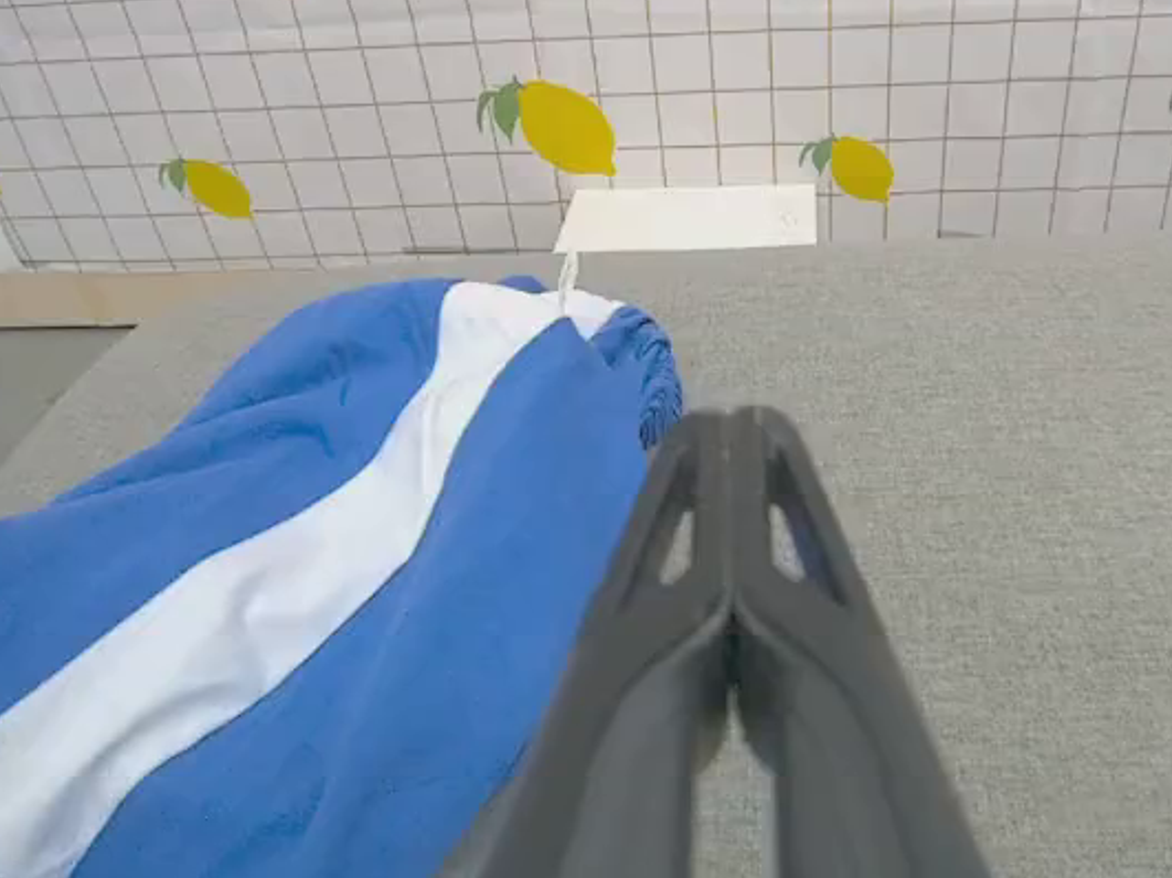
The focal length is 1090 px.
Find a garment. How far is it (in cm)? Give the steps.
Pixel: (135, 744)
Endpoints: (28, 514), (447, 852)
Span in pixels = √((447 - 28)² + (852 - 514)²) = 538 px
True span ≈ 12.2 cm
Distance = focal length · true span / span in pixels = 1090 · 12.2 / 538 = 24.7 cm
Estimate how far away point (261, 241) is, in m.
1.053
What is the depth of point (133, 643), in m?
0.237
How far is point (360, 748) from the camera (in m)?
0.224
